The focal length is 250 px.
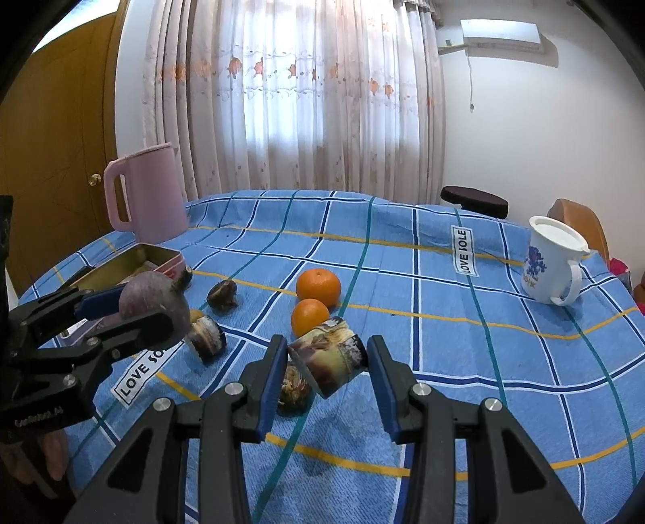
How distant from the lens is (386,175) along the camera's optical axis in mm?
1754

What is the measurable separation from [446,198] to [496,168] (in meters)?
0.729

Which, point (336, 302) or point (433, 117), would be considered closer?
point (336, 302)

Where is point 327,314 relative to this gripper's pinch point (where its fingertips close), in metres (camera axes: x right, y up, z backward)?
(0.001, 0.004, -0.086)

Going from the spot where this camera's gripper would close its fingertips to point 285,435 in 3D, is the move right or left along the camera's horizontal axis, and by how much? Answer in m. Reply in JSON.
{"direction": "left", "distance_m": 0.028}

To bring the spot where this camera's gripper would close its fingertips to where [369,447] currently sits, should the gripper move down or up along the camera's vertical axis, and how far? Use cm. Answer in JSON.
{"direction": "down", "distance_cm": 7.1}

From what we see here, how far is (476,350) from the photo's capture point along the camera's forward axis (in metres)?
0.188

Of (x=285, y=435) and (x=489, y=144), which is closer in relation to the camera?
(x=285, y=435)

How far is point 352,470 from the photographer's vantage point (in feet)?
0.379

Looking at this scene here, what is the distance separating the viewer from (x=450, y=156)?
202.5 cm

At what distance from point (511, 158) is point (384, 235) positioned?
2.251 meters

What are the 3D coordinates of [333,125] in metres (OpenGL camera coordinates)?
(0.047, 0.905, -1.270)

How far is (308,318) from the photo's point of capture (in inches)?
8.18

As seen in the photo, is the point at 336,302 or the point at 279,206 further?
the point at 279,206

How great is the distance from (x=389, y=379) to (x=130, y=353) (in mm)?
119

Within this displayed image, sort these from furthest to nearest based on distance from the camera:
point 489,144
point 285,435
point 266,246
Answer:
point 489,144, point 266,246, point 285,435

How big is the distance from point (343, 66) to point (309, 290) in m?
1.527

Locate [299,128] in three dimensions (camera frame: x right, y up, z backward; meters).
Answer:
(-0.141, 0.825, -1.191)

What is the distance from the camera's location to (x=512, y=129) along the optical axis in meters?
1.440

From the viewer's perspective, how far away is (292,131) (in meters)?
1.164

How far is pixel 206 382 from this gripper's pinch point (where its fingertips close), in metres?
0.118

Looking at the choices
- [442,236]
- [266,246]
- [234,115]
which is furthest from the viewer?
[234,115]

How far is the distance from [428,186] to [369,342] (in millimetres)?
2369

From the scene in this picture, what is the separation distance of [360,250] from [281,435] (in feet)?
0.936

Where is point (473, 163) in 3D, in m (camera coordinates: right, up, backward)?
(1.430, 1.101, -1.899)

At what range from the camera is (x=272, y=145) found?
1.179 meters

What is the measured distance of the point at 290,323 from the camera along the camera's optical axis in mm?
237
